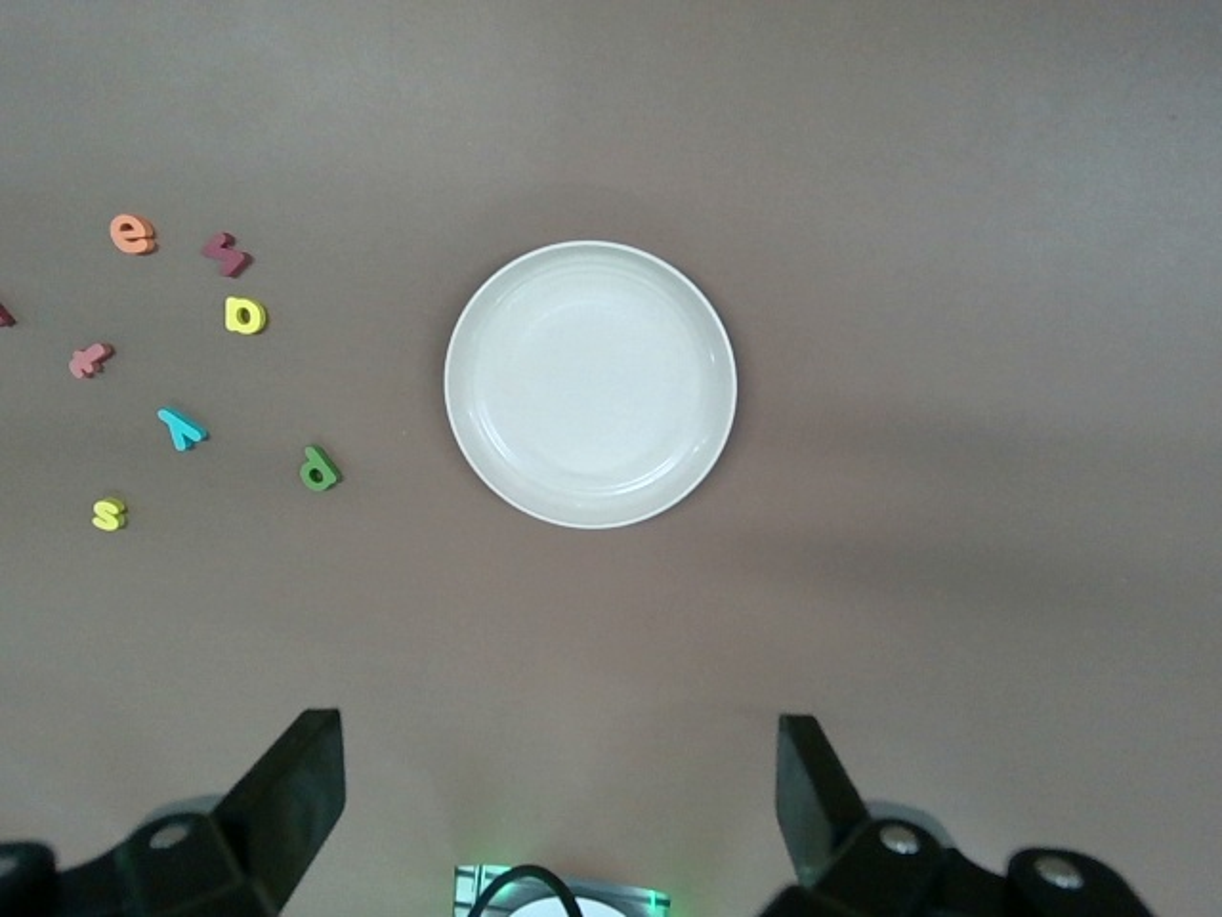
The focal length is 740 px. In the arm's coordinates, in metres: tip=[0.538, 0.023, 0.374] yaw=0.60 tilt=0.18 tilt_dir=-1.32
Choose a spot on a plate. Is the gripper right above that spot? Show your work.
Plate: pixel (592, 383)
Going straight down, the gripper lands at: (627, 396)
Gap right in the image ≈ -0.024 m
Gap up in the image ≈ 0.009 m
Image right, in the arm's axes = (cos(yaw), sin(yaw)) = (cos(0.60), sin(0.60)) = (0.825, 0.565)
Image up, in the arm's axes = (-sin(yaw), cos(yaw)) = (-0.565, 0.825)
Move = gap right × image right + gap up × image up = -0.024 × (0.825, 0.565) + 0.009 × (-0.565, 0.825) = (-0.025, -0.006) m
Target = tip + move = (0.538, 0.023) + (-0.025, -0.006) = (0.513, 0.017) m
Length of the move = √((-0.025)² + (-0.006)²) = 0.026 m
Lined up (within 0.02 m)? 0.026 ≥ 0.02, so no
